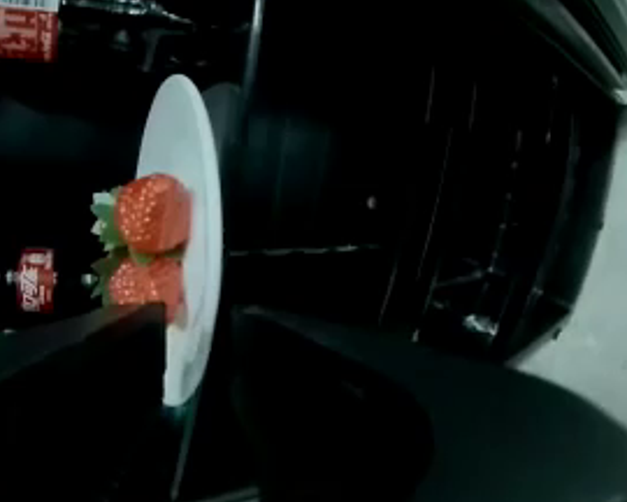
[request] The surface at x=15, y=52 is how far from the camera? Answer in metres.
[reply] 0.098 m
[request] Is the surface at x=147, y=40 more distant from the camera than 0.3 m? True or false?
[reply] false
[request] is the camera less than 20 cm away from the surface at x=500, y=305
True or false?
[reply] false
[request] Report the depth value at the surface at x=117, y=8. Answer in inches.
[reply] 4.3 in
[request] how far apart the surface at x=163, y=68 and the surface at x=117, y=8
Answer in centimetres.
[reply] 4.3 cm
